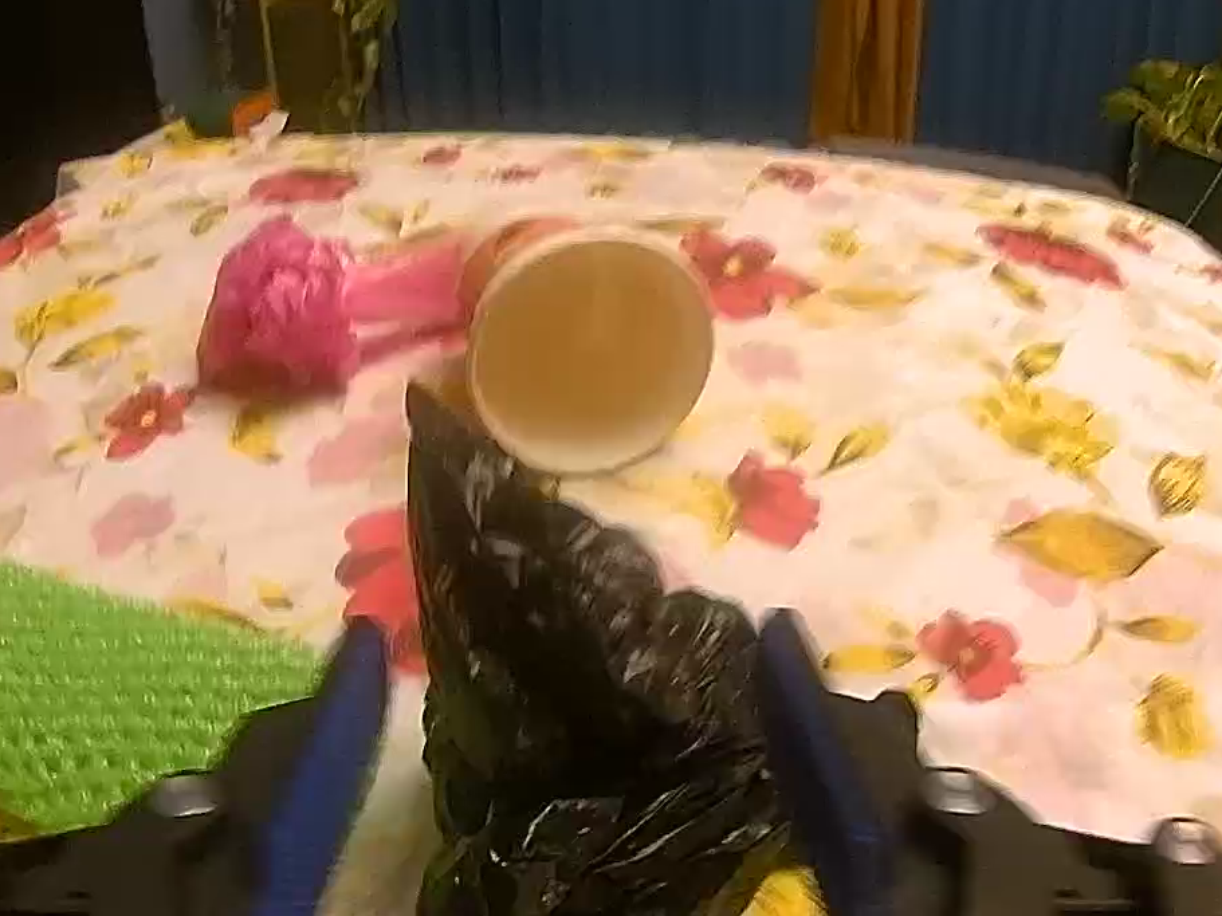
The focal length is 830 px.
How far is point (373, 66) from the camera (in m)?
1.879
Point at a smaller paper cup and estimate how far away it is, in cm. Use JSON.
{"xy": [589, 339], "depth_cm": 22.5}
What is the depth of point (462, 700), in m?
0.108
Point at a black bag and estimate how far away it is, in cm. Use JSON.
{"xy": [589, 727], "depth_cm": 10.6}
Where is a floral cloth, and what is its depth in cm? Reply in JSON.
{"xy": [1052, 484], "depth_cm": 23.1}
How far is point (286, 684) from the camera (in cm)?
15.5
